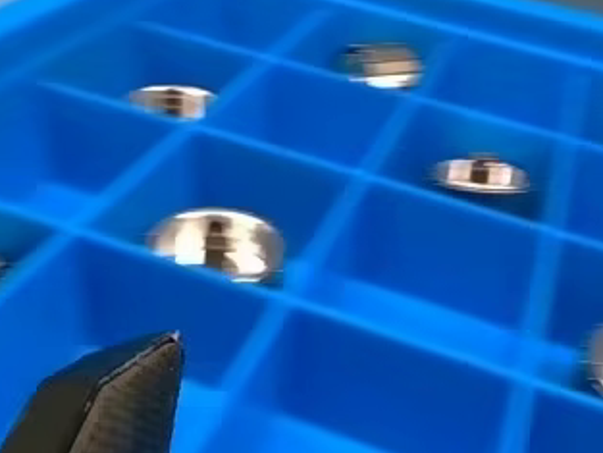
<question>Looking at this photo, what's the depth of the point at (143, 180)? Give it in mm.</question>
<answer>Close to 194mm.</answer>
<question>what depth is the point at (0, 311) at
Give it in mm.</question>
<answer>151mm or so.</answer>
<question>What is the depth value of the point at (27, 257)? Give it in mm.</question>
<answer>About 161mm from the camera.</answer>
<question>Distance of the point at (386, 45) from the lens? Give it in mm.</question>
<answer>The camera is 273mm from the point at (386, 45).</answer>
